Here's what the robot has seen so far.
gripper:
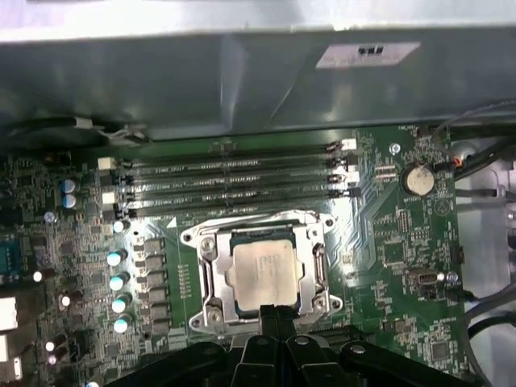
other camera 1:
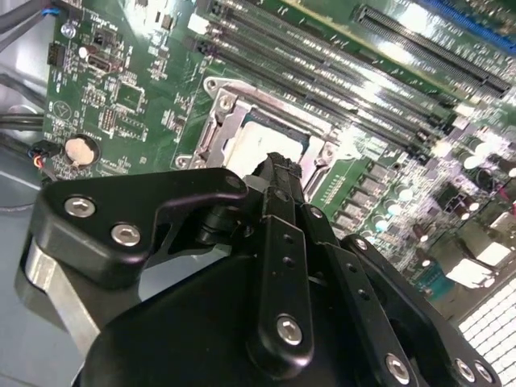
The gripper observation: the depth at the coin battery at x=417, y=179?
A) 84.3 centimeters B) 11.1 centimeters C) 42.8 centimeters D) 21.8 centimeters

D)

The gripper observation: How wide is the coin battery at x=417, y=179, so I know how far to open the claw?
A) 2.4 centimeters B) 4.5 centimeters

A)

